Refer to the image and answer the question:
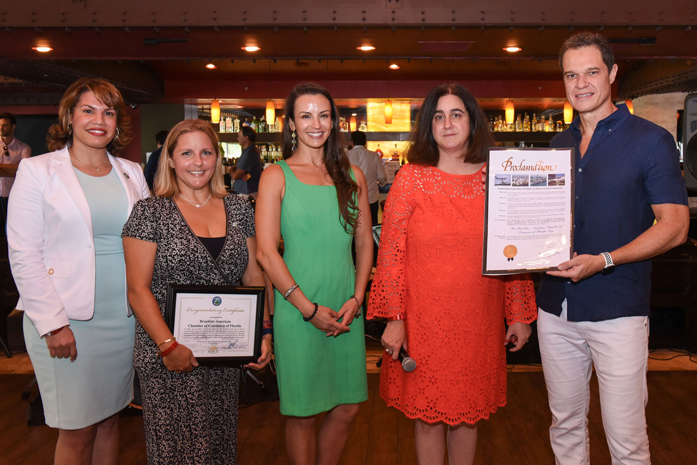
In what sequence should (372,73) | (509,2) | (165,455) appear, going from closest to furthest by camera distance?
(165,455) → (509,2) → (372,73)

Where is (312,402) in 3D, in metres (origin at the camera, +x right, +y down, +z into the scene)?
(-0.15, 0.70, 2.20)

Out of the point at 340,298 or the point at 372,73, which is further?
the point at 372,73

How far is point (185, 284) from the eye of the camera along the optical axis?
74.9 inches

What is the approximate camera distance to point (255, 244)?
7.17 feet

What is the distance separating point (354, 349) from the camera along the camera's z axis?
229 cm

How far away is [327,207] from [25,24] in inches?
179

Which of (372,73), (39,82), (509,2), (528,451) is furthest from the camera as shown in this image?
(372,73)

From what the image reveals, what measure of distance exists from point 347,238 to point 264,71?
8696mm

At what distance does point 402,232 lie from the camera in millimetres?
2084

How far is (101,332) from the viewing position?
2.12 metres

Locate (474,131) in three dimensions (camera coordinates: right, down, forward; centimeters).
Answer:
(50, -40, 211)

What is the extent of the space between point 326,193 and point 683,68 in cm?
791

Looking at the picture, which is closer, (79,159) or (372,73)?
(79,159)

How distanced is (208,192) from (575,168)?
1445 millimetres

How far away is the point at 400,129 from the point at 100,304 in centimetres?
878

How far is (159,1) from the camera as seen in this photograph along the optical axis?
5.02m

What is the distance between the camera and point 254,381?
3.73 meters

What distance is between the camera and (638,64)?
31.6 feet

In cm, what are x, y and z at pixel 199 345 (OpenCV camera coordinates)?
(-55, 41, 195)

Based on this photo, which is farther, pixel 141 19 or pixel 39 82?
pixel 39 82

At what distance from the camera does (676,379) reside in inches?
158

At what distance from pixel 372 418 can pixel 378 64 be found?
7.74 metres
